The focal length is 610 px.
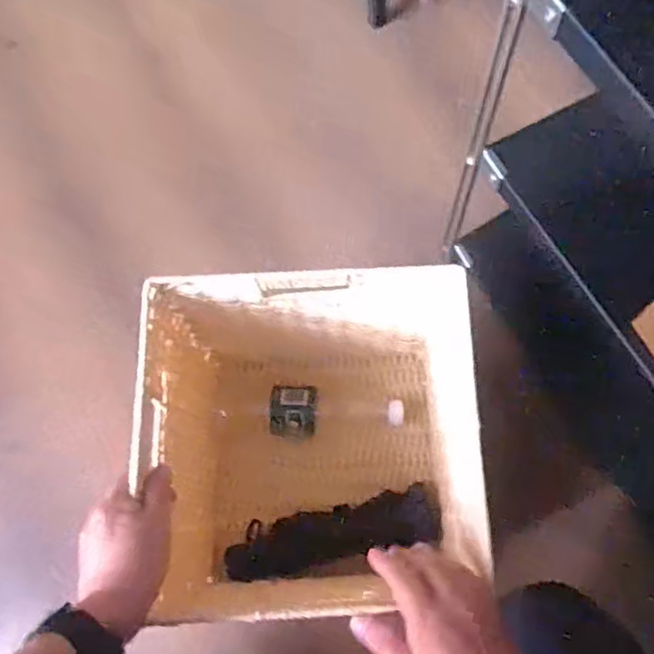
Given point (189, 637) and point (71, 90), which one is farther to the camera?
point (71, 90)

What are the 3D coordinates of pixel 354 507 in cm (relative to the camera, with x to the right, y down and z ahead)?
(3.5, 22.7, 74.8)

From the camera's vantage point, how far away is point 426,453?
772 mm

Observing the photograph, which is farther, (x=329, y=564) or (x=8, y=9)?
(x=8, y=9)

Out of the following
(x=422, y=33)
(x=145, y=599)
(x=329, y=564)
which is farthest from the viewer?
(x=422, y=33)

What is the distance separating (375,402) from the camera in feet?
2.568

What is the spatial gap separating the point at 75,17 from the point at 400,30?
0.545 m

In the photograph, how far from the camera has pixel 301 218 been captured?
1099 mm

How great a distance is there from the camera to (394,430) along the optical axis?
77.3 cm

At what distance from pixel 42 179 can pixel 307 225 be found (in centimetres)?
43.5

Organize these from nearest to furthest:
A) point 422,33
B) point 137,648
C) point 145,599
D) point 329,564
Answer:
point 145,599 → point 137,648 → point 329,564 → point 422,33

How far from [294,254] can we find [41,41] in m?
0.535

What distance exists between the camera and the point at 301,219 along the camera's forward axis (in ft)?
3.608

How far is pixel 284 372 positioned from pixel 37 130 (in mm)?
617

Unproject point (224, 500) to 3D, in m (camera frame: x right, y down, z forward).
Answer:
(-0.122, 0.209, 0.730)

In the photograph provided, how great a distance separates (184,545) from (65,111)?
2.632 feet

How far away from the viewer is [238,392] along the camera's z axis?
77.8 centimetres

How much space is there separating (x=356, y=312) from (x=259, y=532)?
0.999 feet

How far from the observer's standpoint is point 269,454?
2.468ft

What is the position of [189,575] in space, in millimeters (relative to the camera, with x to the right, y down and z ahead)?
(-137, 251, 611)

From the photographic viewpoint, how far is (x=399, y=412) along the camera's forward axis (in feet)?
2.459

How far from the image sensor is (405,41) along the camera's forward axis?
1017 mm

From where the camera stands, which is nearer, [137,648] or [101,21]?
[137,648]
